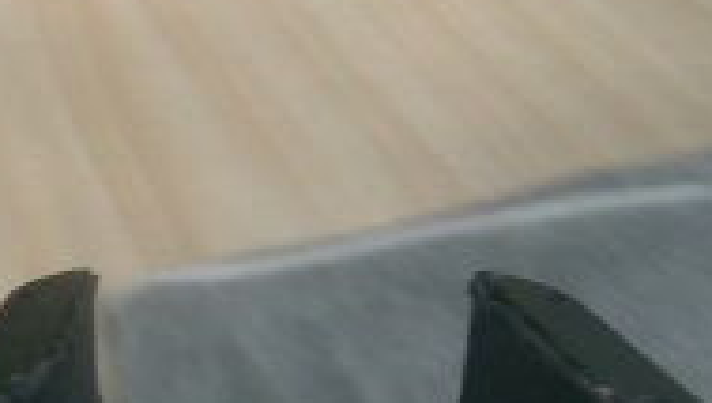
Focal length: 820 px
The camera sees pixel (627, 374) at a depth of 7.9 cm.
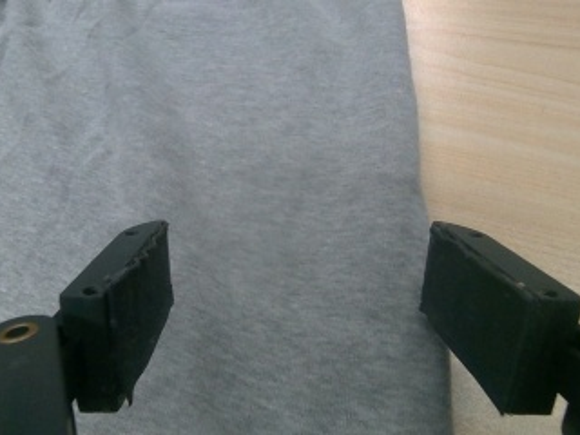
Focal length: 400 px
The camera sees pixel (332, 381) at a depth of 10.9 cm.
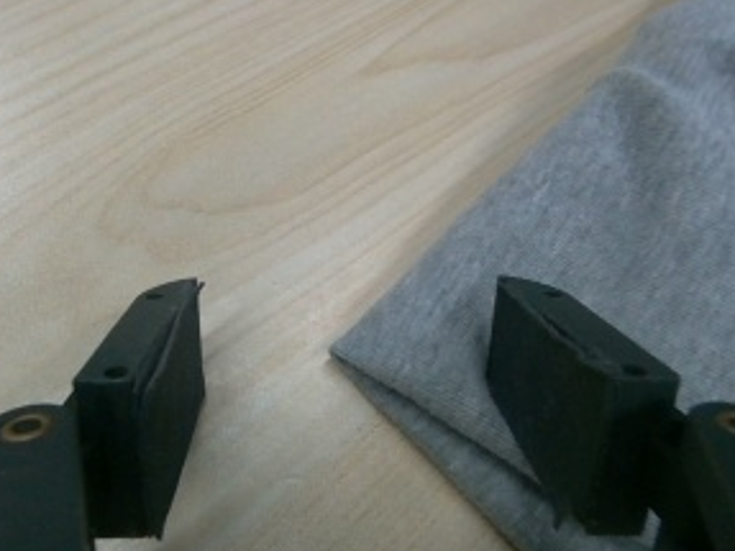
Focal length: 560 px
The camera sees pixel (267, 301) at a depth of 12.1 cm.
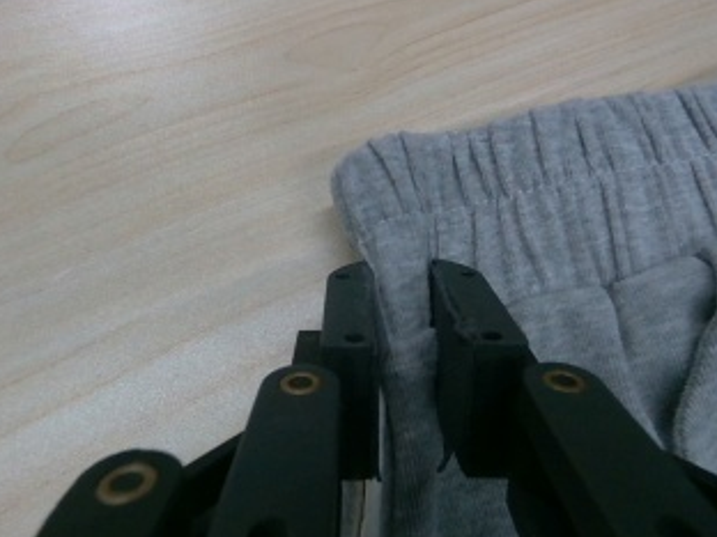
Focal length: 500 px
The camera sees pixel (334, 223) at a depth of 11.6 cm.
